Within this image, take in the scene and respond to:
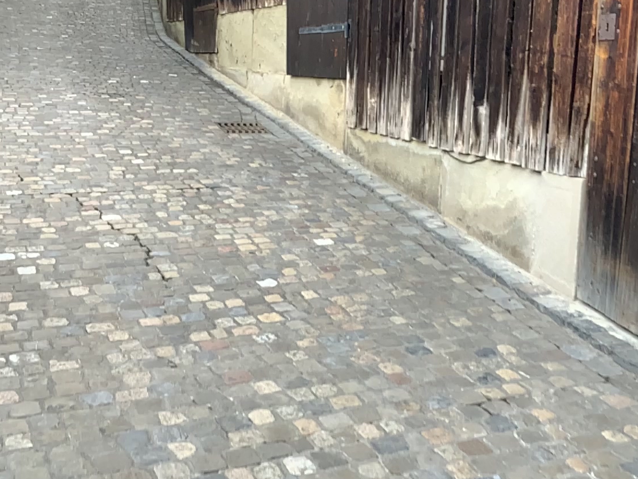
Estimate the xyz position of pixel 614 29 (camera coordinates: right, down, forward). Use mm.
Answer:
(1182, -837, 3658)

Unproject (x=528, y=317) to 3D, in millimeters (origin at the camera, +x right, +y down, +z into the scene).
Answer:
(898, 334, 3914)

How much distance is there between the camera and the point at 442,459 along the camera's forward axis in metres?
2.72

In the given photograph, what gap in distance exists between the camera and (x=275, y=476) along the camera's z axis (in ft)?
8.51

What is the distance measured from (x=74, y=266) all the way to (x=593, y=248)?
232cm

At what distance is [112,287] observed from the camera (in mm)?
3999

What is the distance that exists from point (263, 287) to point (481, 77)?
1.65 meters

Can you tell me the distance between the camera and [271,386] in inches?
124

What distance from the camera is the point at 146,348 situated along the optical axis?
3427 millimetres

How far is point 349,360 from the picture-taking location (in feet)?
11.1

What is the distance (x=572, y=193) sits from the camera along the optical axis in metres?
4.03

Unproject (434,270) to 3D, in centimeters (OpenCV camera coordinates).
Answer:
(57, 15, 449)

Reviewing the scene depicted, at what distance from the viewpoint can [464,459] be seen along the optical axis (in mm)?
2726

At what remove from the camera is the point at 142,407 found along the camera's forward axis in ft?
9.71
